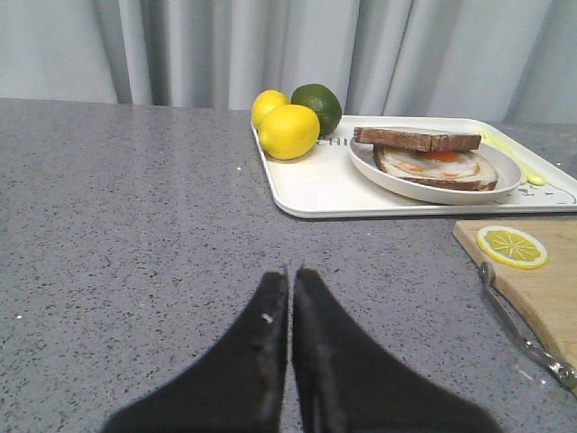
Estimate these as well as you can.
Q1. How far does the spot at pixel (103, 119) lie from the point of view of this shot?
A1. 60.1 centimetres

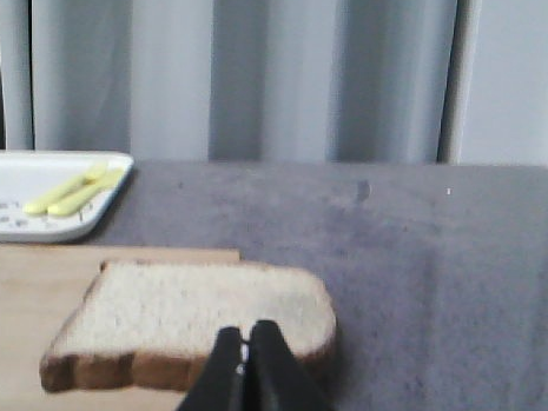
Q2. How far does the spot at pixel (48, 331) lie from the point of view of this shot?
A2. 31.2 centimetres

